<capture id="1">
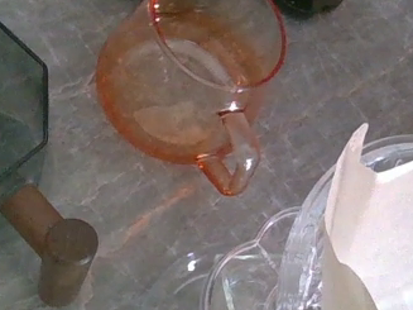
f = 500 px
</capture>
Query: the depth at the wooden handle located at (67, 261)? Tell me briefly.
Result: It's roughly 7.4 in from the lens.
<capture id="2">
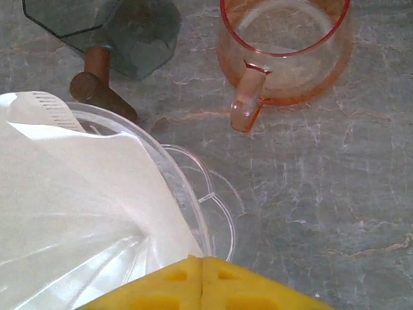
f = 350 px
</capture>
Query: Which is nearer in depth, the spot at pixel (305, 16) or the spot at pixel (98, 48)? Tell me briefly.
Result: Pretty sure it's the spot at pixel (98, 48).
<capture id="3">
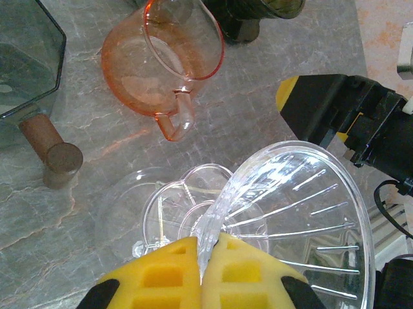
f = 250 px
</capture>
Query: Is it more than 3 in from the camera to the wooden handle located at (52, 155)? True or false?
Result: True
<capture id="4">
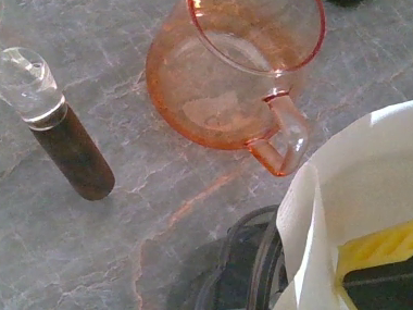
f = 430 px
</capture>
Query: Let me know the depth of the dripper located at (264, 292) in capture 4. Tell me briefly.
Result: Its depth is about 3.9 in.
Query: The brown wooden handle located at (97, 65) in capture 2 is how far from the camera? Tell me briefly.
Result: 9.1 in.
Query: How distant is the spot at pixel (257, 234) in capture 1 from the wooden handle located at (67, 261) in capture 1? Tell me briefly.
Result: Close to 6.2 in.
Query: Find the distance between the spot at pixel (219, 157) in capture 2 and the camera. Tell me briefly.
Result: 11.4 in from the camera.
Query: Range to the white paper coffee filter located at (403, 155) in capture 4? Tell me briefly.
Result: 4.5 in or so.
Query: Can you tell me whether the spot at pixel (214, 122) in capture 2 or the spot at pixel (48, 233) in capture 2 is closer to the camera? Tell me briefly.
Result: The spot at pixel (48, 233) in capture 2, I think.
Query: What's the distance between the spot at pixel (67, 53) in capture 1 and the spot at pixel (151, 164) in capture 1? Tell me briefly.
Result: 3.3 in
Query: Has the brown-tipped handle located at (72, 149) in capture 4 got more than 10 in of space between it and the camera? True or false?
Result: False
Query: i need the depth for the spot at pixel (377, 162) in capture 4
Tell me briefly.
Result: I'd say 4.5 in.
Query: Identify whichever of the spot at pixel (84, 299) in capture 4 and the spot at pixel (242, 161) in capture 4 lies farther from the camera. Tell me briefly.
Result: The farther one is the spot at pixel (242, 161) in capture 4.
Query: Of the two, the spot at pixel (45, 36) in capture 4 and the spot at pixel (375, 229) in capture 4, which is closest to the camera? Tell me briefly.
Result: The spot at pixel (375, 229) in capture 4.
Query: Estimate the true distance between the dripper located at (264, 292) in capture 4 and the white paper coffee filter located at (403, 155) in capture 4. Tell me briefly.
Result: It comes to 2.1 in.
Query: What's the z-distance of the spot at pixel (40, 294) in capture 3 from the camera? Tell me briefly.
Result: The camera is 8.1 in from the spot at pixel (40, 294) in capture 3.
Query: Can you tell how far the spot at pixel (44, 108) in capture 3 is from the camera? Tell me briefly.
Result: Roughly 6.0 in.
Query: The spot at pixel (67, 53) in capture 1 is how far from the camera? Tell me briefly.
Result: About 12.6 in from the camera.
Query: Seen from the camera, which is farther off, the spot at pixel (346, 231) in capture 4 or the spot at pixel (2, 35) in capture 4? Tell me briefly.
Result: I think the spot at pixel (2, 35) in capture 4.
